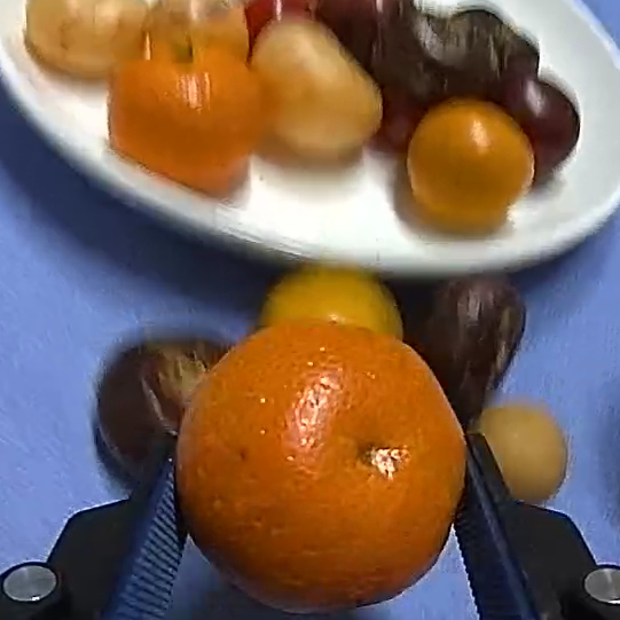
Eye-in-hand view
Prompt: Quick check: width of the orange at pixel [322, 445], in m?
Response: About 0.043 meters across.

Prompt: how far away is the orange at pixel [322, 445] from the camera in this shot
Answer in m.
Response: I'd estimate 0.093 meters.

